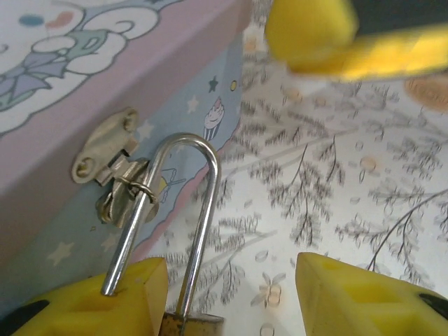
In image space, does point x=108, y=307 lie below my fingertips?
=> Yes
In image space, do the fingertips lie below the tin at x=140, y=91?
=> Yes
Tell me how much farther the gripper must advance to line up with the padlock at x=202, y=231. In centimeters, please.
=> ~1 centimeter
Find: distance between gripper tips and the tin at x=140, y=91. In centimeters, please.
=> ~6 centimeters
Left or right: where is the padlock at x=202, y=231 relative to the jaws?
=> Left
